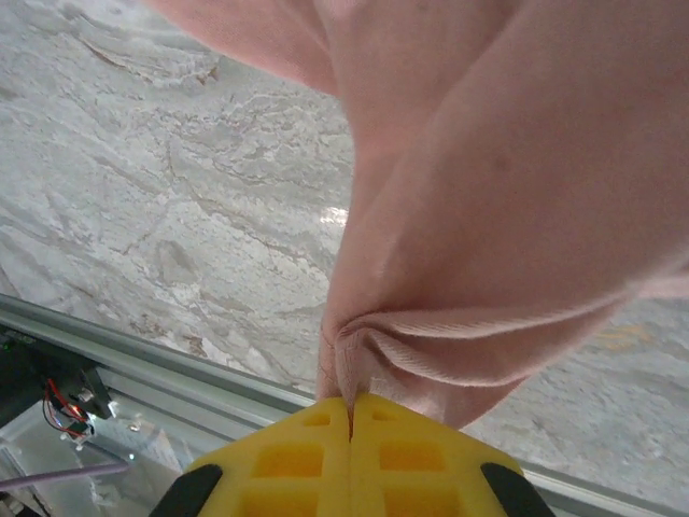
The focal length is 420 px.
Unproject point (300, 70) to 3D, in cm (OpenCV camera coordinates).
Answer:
(-1.6, -6.5, 14.4)

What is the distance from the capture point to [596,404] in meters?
0.160

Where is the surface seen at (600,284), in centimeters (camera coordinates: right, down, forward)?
(7.7, 0.8, 12.6)

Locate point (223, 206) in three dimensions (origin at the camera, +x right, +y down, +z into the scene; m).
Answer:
(-0.058, -0.025, 0.199)

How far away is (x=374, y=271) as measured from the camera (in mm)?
137

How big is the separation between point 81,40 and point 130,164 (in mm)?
58

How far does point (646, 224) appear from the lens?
0.381 ft

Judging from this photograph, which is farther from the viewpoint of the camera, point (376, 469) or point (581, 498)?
point (581, 498)

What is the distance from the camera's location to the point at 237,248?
0.209m

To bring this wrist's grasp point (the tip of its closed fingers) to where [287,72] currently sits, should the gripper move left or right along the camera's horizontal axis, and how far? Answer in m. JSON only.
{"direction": "left", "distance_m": 0.021}

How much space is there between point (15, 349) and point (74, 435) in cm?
11.4

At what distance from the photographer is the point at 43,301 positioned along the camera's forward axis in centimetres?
34.8

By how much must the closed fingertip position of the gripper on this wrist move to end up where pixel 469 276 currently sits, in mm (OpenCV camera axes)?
(39, -30, 41)

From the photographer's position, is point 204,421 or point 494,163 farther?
point 204,421

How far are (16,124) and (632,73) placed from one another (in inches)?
11.79

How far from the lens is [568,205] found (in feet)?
0.401

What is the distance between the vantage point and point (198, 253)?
0.224 m

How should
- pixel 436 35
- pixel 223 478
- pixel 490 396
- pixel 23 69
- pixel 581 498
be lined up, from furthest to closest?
pixel 23 69, pixel 581 498, pixel 490 396, pixel 436 35, pixel 223 478

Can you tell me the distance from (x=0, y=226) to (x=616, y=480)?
41.7 centimetres

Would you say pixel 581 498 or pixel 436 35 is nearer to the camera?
pixel 436 35

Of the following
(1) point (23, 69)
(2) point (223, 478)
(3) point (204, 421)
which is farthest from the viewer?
(3) point (204, 421)

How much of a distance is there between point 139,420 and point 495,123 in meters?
0.393

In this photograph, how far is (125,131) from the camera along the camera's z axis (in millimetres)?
205

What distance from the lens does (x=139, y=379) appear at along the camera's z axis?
337 millimetres

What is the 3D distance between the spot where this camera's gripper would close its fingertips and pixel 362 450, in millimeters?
26

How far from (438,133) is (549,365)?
0.101m

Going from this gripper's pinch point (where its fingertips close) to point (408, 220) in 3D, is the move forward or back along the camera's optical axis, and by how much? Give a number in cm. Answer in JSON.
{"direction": "forward", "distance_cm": 3.7}
